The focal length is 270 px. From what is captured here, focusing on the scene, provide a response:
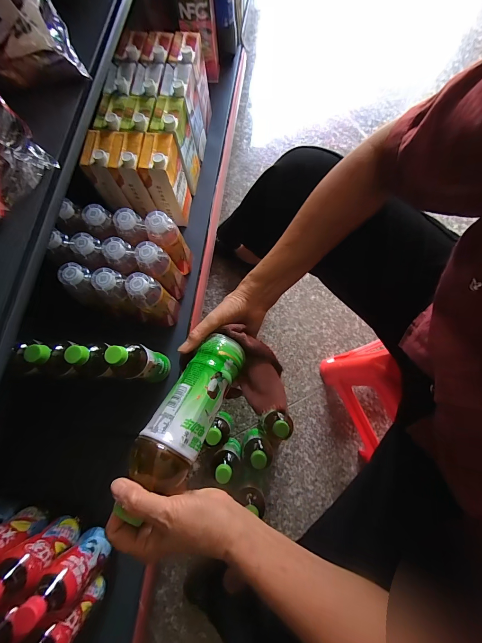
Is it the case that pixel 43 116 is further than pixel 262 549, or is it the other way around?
pixel 43 116

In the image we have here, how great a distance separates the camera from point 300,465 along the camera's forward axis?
725 millimetres

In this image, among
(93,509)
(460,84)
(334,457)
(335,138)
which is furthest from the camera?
(335,138)

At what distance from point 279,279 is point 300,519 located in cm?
68.0

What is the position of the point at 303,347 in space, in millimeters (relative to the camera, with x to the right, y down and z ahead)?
(187, 77, 813)

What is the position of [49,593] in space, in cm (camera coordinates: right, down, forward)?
(-28.3, 40.3, 40.4)

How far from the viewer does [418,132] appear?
0.244m

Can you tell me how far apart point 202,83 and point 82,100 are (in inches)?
22.84

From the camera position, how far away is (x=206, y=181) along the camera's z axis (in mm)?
843

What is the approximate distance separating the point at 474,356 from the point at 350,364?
404 mm

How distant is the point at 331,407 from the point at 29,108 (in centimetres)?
83.3

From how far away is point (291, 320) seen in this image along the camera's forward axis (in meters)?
0.821

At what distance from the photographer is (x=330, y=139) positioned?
3.429 feet

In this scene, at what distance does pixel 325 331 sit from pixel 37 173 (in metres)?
0.738

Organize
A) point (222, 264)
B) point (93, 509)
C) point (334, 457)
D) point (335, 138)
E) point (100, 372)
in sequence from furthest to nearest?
1. point (335, 138)
2. point (222, 264)
3. point (334, 457)
4. point (93, 509)
5. point (100, 372)

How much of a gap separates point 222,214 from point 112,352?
2.199ft

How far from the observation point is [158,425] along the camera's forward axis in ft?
0.908

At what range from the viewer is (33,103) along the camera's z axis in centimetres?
32.0

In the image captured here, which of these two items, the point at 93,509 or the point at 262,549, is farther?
the point at 93,509

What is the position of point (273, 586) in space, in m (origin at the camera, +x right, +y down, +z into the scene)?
(0.028, 0.225, 0.230)

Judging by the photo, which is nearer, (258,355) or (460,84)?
(460,84)

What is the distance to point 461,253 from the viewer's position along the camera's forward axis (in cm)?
26.2

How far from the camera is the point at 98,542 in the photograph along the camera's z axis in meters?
0.503
